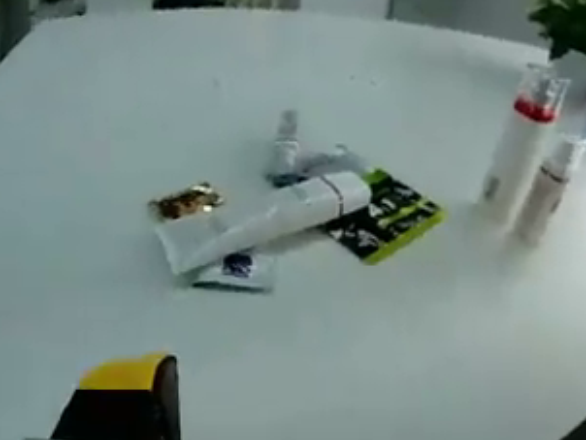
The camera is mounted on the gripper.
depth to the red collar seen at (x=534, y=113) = 32 cm.
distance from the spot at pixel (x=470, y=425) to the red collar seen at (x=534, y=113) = 28 cm.
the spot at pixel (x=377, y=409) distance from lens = 23 cm.
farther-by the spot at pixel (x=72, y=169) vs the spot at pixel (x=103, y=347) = 15 cm.
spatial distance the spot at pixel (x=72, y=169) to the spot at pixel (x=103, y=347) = 23 cm.
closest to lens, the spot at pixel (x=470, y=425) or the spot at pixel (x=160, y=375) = The spot at pixel (x=160, y=375).
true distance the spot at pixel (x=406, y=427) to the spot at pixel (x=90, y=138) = 44 cm.
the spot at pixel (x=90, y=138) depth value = 44 cm.
